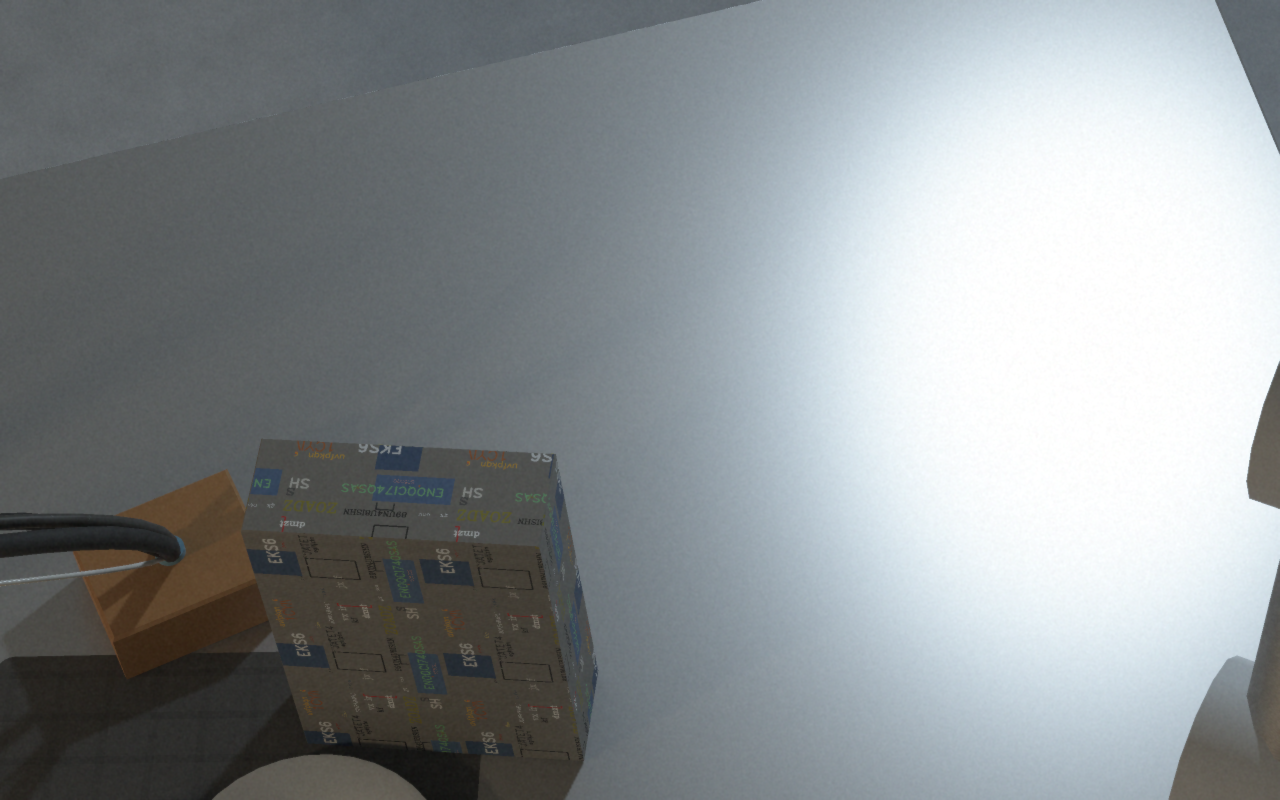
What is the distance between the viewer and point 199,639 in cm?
240.1

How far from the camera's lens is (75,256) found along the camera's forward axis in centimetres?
259.5

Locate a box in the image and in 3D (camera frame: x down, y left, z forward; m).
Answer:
(424, 597), at (0.108, 0.118, 2.214)

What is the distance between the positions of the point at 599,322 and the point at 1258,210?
418 millimetres

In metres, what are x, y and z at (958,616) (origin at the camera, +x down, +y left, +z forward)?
(0.127, -0.187, 2.373)

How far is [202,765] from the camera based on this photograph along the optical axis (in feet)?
7.752

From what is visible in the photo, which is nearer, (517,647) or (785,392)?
(517,647)

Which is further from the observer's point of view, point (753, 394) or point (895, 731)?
point (753, 394)

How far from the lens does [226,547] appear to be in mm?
2396

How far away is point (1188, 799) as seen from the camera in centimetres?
203.9

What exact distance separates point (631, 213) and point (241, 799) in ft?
1.579

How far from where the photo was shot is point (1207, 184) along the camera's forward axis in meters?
2.542

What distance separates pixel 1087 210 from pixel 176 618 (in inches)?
24.76

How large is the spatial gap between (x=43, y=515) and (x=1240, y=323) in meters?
0.749

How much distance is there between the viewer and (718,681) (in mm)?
2363

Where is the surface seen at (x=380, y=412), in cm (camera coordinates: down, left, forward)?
(0.8, 16.1, 250.0)

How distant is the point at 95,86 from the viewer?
12.398ft

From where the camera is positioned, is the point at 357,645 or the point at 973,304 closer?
the point at 357,645
